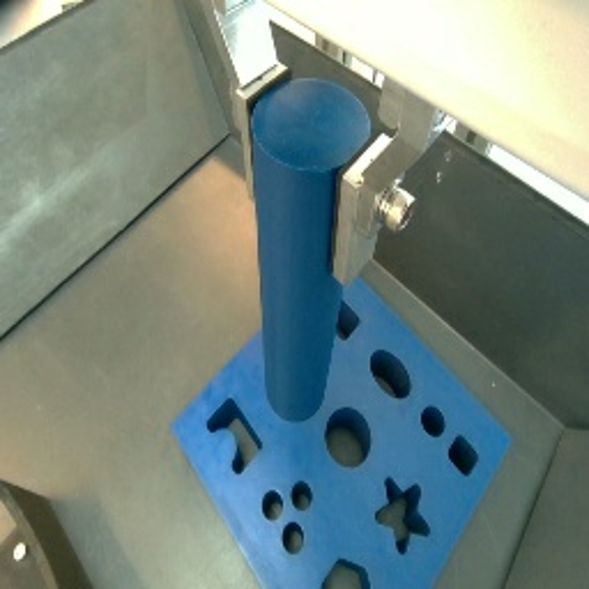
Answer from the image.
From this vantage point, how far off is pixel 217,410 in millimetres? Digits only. 345
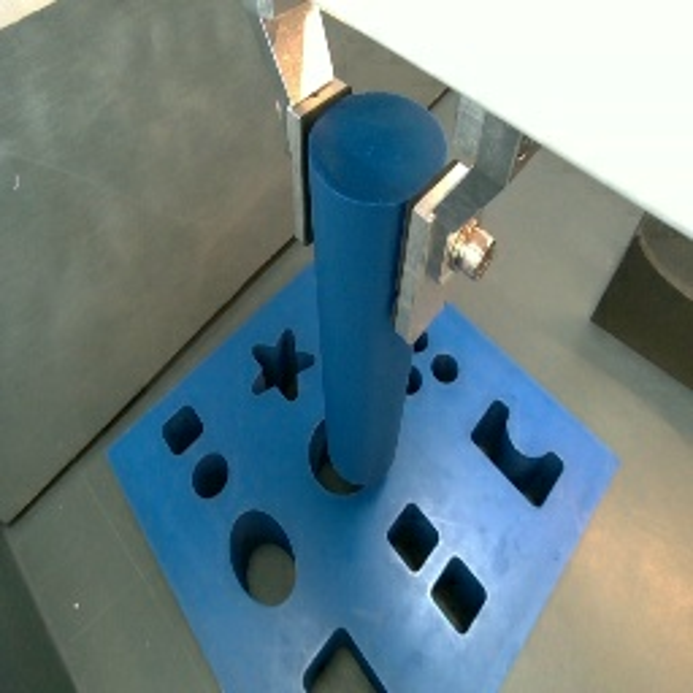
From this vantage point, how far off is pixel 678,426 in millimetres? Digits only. 317
